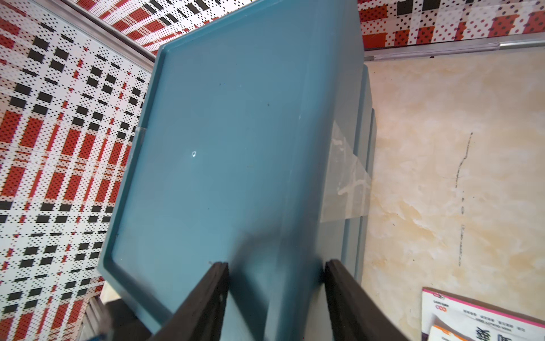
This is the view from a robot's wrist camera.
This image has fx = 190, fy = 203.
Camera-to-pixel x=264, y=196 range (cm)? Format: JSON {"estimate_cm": 9.4}
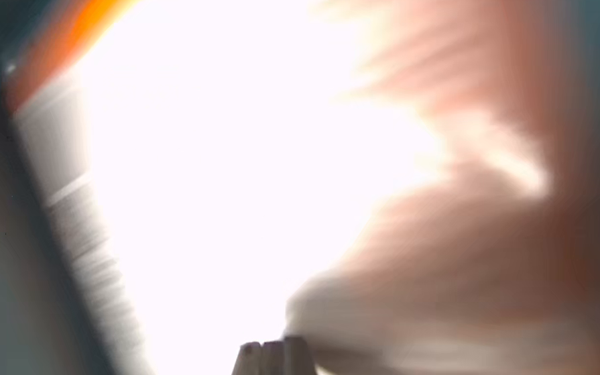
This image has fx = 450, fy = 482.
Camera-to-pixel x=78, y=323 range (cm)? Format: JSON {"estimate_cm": 16.0}
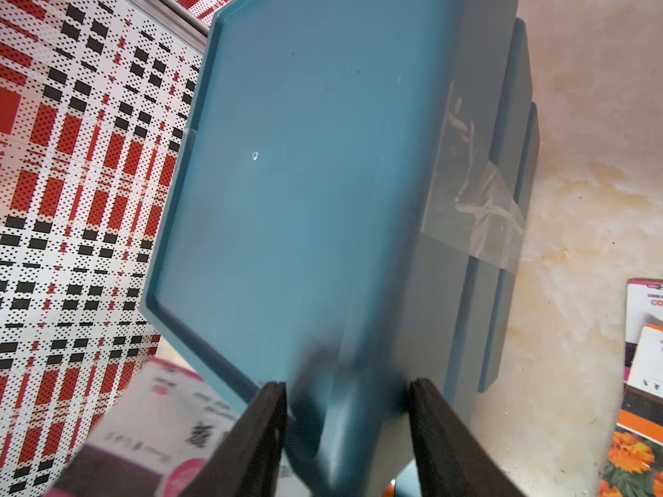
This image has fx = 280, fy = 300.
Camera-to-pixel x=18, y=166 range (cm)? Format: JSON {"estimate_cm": 52.1}
